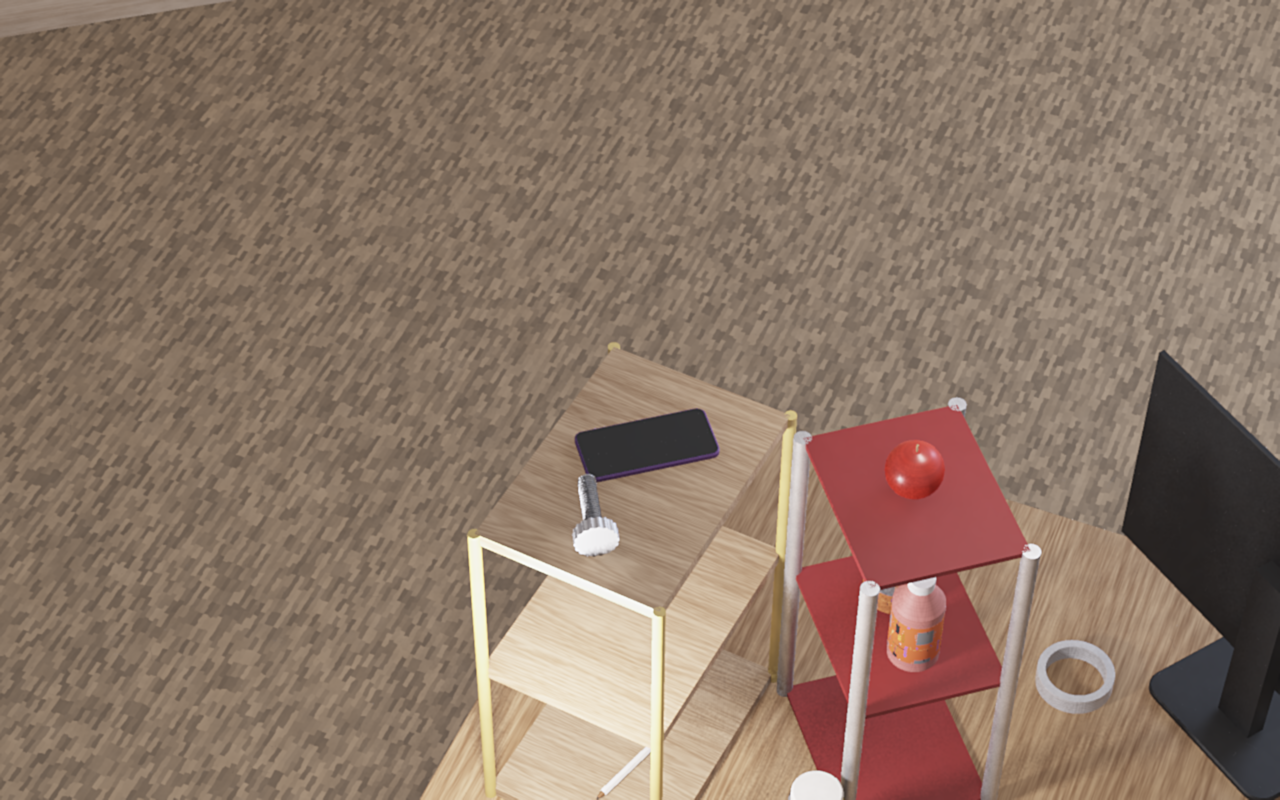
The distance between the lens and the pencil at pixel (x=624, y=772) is 3.23 m.
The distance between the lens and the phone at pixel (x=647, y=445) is 2.95 m.
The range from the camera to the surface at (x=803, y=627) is 3.41 m.
